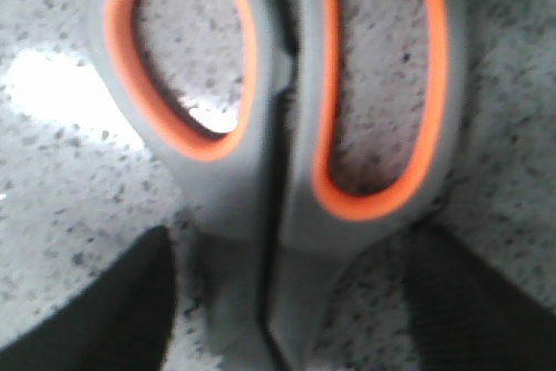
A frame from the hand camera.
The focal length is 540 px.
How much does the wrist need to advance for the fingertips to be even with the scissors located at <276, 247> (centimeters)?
0.6 cm
